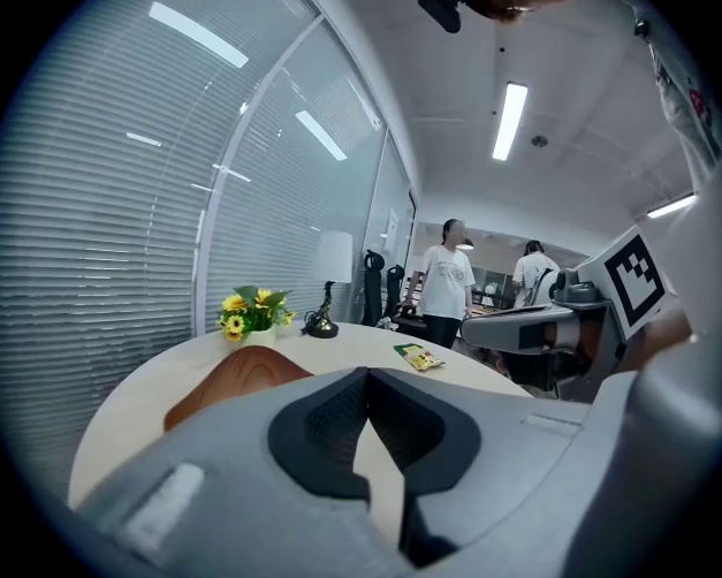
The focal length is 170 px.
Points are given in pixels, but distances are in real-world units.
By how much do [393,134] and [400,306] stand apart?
1842 mm

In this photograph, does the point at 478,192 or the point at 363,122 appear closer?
the point at 363,122

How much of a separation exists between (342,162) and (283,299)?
908mm

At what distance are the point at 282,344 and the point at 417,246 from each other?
3.438 meters

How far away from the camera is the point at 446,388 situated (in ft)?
0.232

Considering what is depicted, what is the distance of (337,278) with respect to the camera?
0.580 m

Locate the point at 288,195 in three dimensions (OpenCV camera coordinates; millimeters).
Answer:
(-313, -402, 661)

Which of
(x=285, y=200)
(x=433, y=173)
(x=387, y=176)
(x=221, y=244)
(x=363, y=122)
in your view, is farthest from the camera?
(x=433, y=173)

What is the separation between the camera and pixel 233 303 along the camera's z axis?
1.206 feet

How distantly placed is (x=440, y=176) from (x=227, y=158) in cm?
364.2

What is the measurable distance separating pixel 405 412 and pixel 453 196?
12.281 ft

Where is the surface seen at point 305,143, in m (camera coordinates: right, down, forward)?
(-0.256, -0.667, 0.636)

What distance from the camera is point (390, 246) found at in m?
2.039

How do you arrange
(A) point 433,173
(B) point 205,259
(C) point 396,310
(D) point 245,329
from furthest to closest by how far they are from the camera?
(A) point 433,173, (C) point 396,310, (B) point 205,259, (D) point 245,329

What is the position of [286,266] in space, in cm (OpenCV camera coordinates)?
(-34.2, -10.2, 75.6)

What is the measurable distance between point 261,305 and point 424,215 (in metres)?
3.405

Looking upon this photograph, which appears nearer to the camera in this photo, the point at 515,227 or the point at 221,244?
the point at 221,244

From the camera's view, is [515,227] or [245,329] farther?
[515,227]

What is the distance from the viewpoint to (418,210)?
311.8cm

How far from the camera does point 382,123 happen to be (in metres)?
1.190

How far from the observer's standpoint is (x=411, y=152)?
196.6cm

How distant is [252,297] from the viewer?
1.200 ft

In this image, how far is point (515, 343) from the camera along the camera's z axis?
10.8 centimetres
